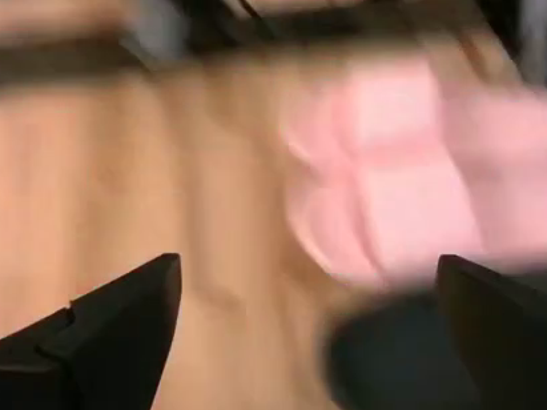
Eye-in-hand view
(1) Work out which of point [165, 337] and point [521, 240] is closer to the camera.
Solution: Point [165, 337].
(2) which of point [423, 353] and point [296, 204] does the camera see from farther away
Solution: Point [296, 204].
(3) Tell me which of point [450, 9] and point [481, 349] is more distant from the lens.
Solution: Point [450, 9].
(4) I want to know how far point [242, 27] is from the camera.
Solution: ~545 mm.
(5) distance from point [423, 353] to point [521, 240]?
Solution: ~135 mm.
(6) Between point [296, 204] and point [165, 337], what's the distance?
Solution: ~339 mm.
